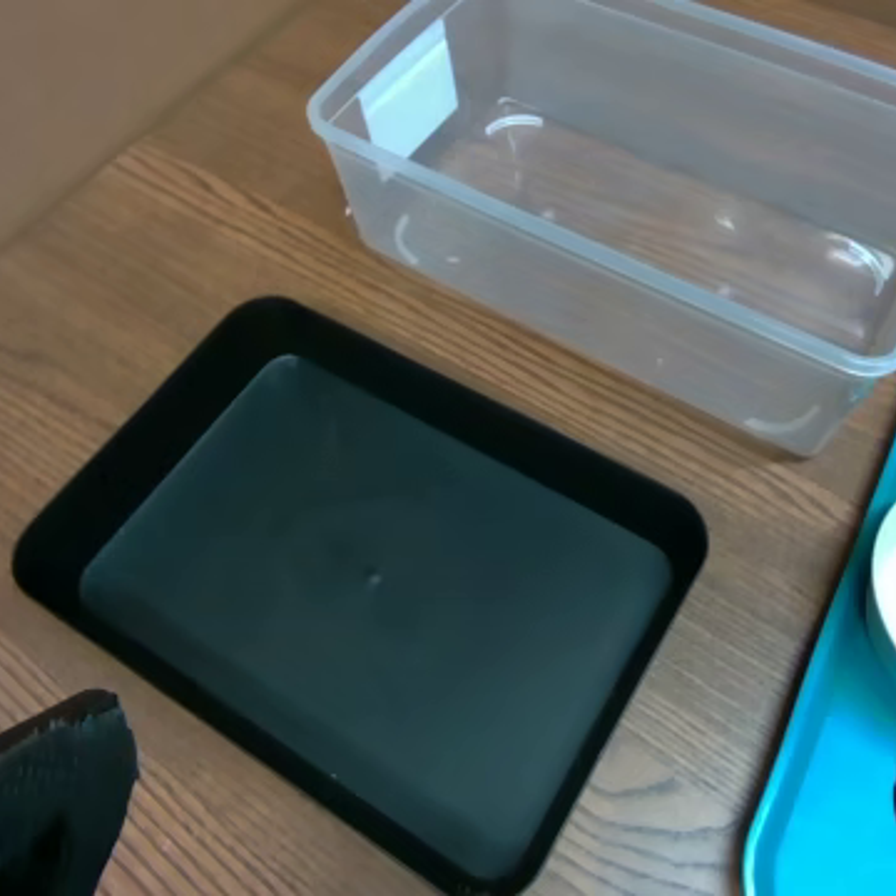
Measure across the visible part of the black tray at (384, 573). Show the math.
Physical span ≈ 27.2 cm
Edge pixels: (102, 446), (615, 721)
Span in the image = √((615 - 102)² + (721 - 446)²) = 582 px
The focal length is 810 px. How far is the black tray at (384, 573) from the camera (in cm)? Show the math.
Distance from the camera = focal length × physical span / span in the image = 810 × 27.2 / 582 = 37.9 cm
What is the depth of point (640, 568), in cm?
38.5
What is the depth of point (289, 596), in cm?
38.7
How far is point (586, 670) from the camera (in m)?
0.364
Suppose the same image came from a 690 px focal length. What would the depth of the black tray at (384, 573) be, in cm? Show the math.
Distance from the camera = focal length × physical span / span in the image = 690 × 27.2 / 582 = 32.2 cm
